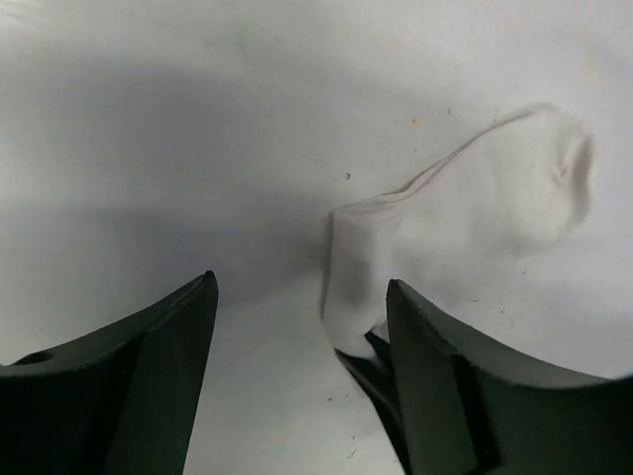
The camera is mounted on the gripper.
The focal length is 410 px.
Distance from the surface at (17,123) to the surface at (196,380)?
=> 9.3 cm
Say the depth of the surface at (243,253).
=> 17.1 cm
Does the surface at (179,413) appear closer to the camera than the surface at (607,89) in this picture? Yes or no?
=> yes
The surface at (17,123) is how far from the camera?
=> 11.9 cm
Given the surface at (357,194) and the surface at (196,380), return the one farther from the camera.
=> the surface at (357,194)
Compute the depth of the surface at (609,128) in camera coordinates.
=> 28.0 cm
